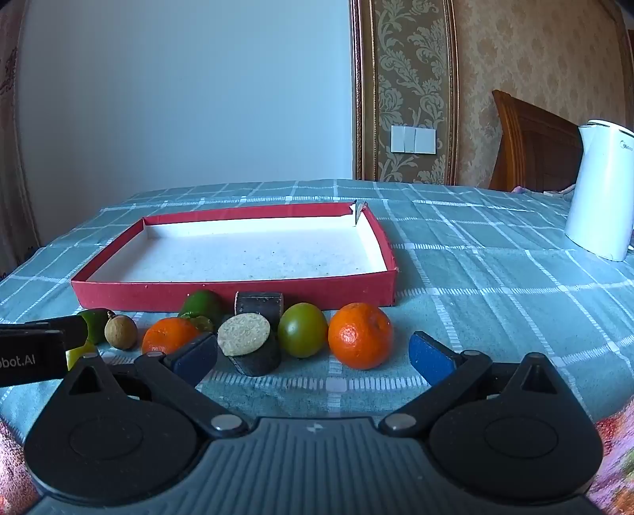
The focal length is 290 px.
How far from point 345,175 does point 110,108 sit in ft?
2.752

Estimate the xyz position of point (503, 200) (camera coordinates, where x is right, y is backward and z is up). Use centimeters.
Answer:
(45.3, -59.2, 15.3)

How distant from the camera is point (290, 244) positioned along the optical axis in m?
0.359

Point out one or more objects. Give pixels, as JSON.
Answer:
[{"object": "kettle", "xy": [602, 190]}]

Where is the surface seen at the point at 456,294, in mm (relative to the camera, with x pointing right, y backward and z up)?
(135, -259, -28)

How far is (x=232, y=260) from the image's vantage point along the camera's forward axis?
326 millimetres

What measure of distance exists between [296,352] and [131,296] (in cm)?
15.7

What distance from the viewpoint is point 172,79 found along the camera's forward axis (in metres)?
0.716

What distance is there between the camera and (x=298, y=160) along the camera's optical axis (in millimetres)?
907

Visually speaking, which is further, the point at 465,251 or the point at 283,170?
the point at 283,170

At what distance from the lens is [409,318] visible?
0.763 ft

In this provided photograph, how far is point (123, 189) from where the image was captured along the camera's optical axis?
2.703ft

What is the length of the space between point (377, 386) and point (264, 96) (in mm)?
882

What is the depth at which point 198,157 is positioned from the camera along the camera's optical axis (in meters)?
0.841

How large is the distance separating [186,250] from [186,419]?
0.329 meters

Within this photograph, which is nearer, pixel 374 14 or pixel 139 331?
pixel 139 331

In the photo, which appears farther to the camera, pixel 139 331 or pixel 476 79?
pixel 476 79

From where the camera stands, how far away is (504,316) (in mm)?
222
